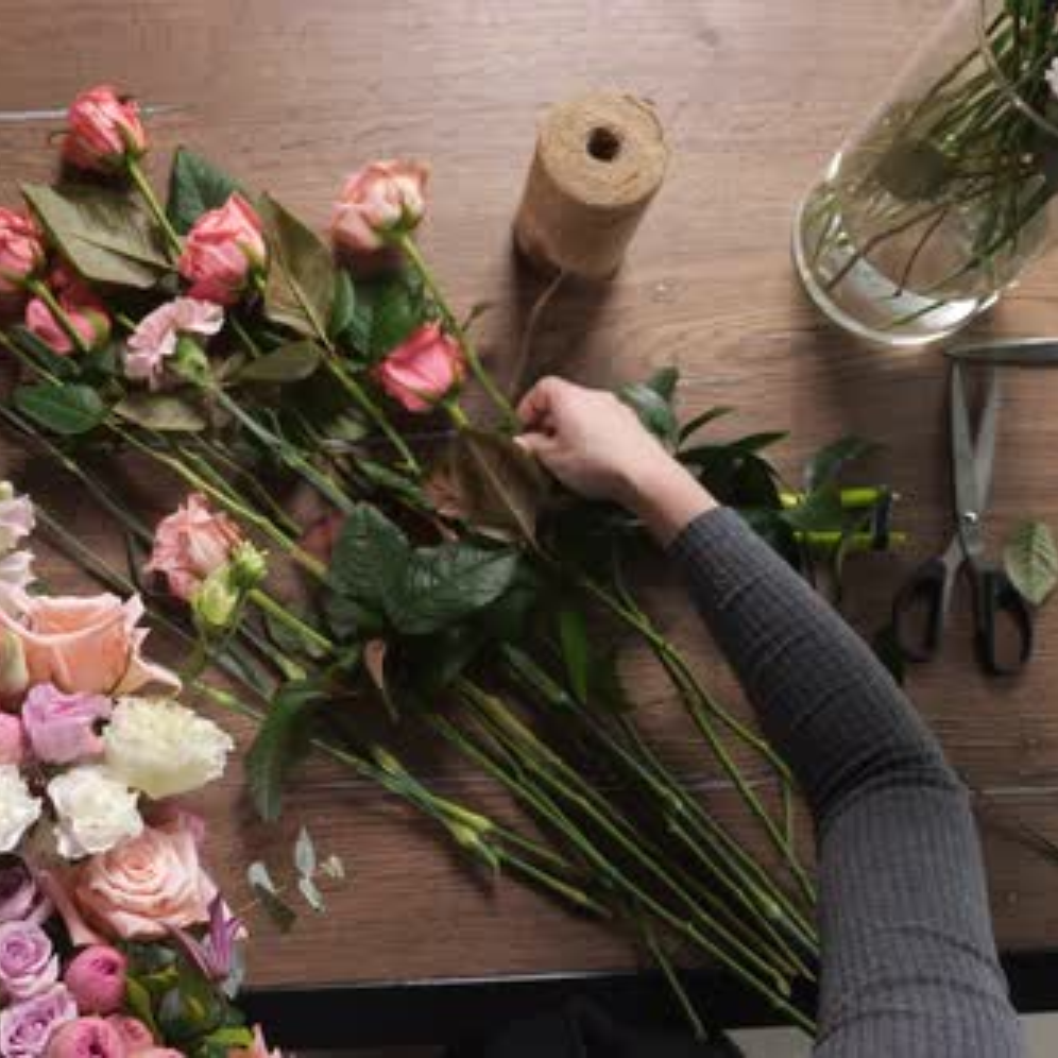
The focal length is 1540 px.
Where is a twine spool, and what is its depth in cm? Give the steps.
Location: (591, 183)
Opposite edges: (556, 269), (623, 94)
Apparent span = sqrt((623 - 556)**2 + (269 - 94)**2) = 187 px
True span ~ 11.5 cm
Depth = focal length * true span / apparent span = 1540 * 11.5 / 187 = 94.7 cm
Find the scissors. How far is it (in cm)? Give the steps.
Location: (967, 549)
Opposite edges: (960, 361), (983, 667)
Apparent span = sqrt((983 - 960)**2 + (667 - 361)**2) = 307 px
True span ~ 19.7 cm
Depth = focal length * true span / apparent span = 1540 * 19.7 / 307 = 98.8 cm
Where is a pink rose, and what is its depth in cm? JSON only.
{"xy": [78, 648], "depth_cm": 67.8}
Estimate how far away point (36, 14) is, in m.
1.08
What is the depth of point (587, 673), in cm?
94.1
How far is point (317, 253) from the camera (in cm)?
97.2
